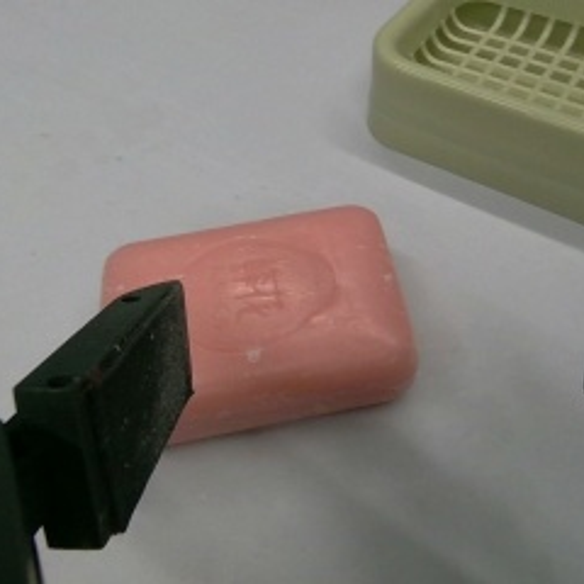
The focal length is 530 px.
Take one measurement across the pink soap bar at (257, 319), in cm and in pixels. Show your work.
Actual size ≈ 5.3 cm
Edges: (239, 225), (277, 421)
Size in pixels = √((277 - 239)² + (421 - 225)²) = 200 px
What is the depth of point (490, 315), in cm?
15.9
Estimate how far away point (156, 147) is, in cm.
20.6
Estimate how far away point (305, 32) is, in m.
0.245
